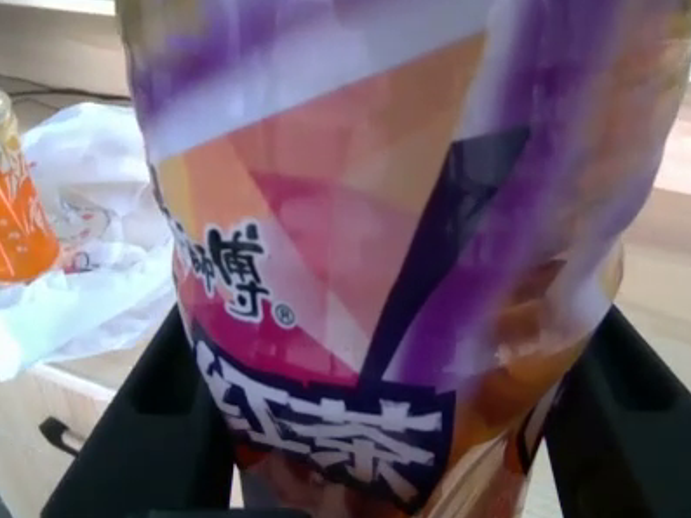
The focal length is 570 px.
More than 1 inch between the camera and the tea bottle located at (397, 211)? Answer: yes
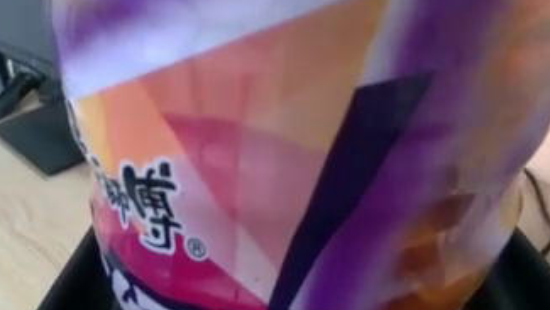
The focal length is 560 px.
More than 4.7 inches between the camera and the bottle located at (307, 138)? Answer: no
